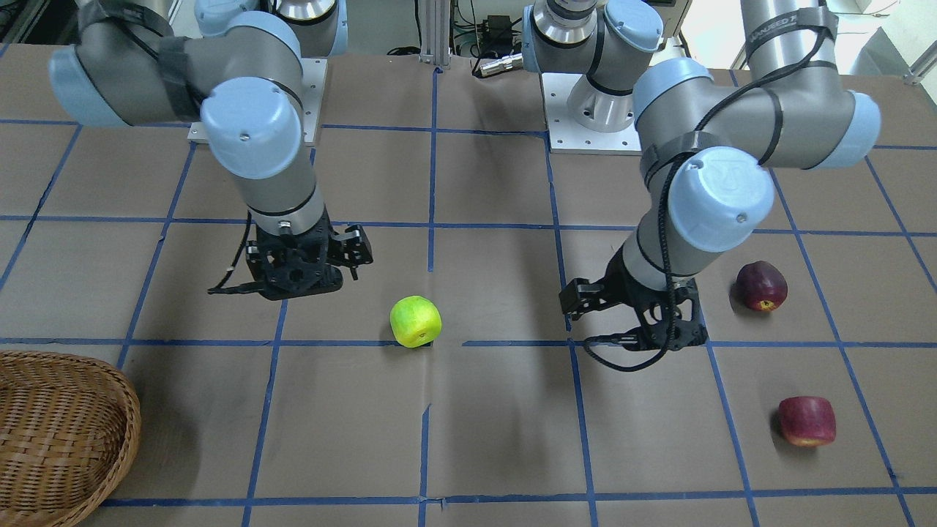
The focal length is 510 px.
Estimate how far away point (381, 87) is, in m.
1.15
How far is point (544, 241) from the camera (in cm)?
96.6
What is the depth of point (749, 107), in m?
0.46
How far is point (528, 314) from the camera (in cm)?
88.7
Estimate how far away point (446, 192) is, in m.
1.01
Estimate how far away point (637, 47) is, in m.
0.93
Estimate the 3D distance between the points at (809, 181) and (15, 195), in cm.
156.5
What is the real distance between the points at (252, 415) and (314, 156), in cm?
52.3
